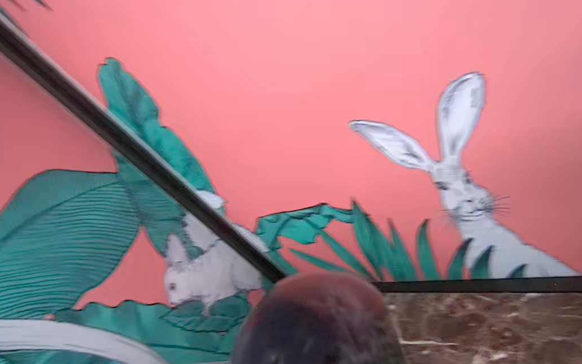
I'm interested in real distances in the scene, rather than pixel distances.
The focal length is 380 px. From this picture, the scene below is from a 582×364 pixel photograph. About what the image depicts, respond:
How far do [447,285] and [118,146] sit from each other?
65.0 cm

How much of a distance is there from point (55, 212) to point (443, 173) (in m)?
0.645

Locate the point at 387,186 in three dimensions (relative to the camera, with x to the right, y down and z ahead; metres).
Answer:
(0.137, 0.009, 0.523)

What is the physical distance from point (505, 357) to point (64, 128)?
79.4 centimetres

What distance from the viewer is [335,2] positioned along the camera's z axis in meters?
0.396

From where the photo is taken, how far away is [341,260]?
0.723 meters

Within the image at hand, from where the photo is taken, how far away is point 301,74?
478mm

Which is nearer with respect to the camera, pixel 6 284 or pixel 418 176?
pixel 418 176

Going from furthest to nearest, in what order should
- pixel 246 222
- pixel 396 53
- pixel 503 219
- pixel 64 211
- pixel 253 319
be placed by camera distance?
pixel 246 222 → pixel 64 211 → pixel 503 219 → pixel 396 53 → pixel 253 319

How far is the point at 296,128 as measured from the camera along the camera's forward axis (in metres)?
0.543

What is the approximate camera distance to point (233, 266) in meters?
0.868

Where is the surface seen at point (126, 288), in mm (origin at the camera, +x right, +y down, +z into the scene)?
(-309, 193, 733)

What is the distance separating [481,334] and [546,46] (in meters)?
0.331

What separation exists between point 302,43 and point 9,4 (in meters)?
0.518

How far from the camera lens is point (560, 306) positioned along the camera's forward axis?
16.36 inches

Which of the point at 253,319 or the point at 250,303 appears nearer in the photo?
the point at 253,319

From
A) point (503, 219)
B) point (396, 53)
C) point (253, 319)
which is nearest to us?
point (253, 319)

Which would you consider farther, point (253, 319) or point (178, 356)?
point (178, 356)

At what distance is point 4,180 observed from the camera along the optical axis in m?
0.671

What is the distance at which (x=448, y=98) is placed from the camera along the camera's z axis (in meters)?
0.393

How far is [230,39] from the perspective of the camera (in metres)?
0.498

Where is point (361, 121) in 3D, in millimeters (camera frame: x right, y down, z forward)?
(89, -66, 476)

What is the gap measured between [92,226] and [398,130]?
576mm
